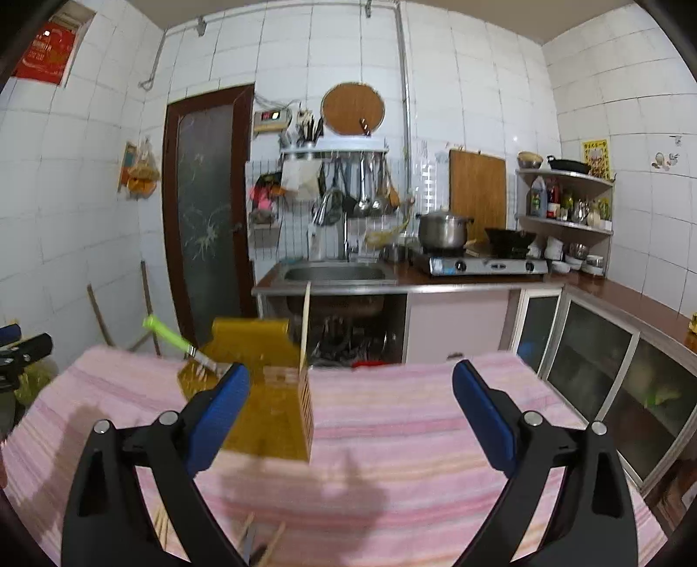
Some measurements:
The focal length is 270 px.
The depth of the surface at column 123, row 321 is 1.24 m.
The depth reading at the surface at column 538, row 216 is 1.37 m.
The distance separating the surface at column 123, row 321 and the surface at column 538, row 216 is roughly 2.74 m.
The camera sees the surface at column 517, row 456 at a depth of 0.05 m.
